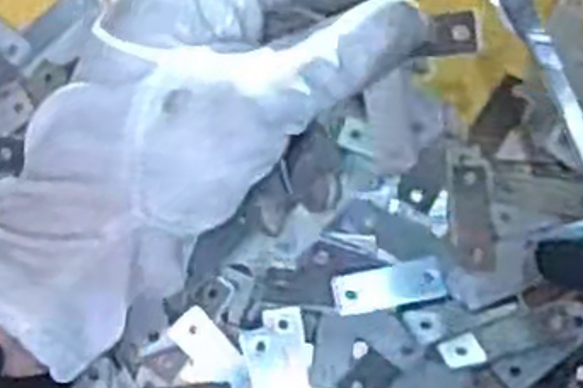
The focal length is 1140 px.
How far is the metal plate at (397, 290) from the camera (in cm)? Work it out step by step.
Opposite edges: (332, 298), (443, 277)
Actual span ≈ 3.5 cm
Apparent span = √((443 − 332)² + (298 − 277)²) = 113 px
Depth = focal length × actual span ÷ apparent span = 1140 × 3.5 ÷ 113 = 35.3 cm
